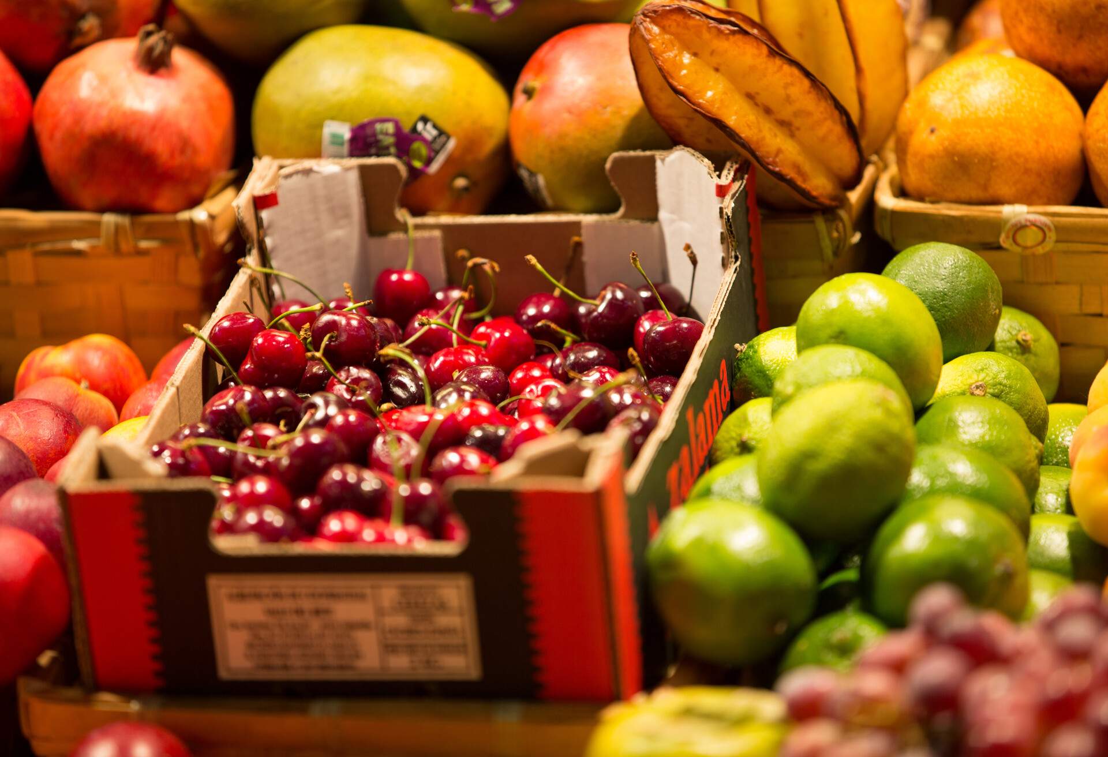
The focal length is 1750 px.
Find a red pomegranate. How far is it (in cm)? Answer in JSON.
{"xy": [135, 126], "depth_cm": 85.7}
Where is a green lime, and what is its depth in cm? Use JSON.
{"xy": [730, 580], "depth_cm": 57.0}
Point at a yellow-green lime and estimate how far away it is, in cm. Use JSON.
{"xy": [945, 557], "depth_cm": 56.7}
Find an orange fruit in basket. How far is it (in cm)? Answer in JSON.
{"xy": [992, 134], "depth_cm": 80.2}
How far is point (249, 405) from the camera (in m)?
0.678
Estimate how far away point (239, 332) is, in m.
0.734
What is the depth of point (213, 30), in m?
0.926
